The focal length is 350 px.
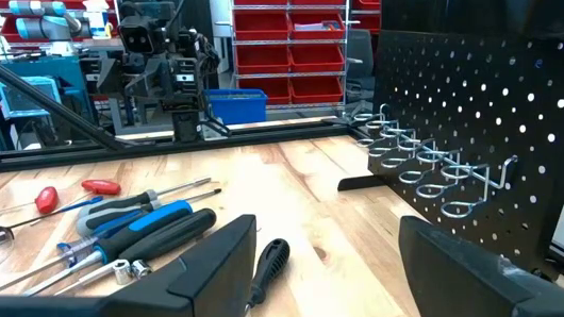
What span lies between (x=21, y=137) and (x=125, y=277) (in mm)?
2488

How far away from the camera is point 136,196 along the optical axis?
49.3 cm

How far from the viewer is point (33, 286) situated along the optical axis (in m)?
0.353

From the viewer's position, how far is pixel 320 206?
19.19 inches

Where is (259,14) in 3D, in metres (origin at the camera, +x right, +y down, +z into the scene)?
(-0.227, -1.449, 3.511)

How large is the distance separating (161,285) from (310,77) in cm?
380.3

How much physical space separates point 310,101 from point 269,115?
473mm

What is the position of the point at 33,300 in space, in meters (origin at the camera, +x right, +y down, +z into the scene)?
(-0.026, 0.015, 0.036)

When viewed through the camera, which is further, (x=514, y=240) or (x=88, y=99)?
(x=88, y=99)

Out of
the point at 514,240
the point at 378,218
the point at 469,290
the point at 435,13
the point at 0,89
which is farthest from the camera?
the point at 0,89

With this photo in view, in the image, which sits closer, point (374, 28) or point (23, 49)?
point (23, 49)

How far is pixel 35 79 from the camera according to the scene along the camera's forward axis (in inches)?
83.49

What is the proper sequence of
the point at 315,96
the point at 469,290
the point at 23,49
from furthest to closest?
the point at 315,96, the point at 23,49, the point at 469,290

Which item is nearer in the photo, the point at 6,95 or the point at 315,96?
the point at 6,95

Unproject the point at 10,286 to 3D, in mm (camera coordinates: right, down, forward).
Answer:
(-276, 131, 356)

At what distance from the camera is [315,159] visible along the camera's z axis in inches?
26.25

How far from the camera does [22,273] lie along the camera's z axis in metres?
0.371

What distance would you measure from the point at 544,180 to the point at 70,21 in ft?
8.872

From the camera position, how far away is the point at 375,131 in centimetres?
50.1

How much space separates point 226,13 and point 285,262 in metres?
4.051

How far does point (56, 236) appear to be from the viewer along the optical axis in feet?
1.447

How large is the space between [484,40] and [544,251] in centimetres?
18.6

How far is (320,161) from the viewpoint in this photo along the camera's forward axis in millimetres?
654
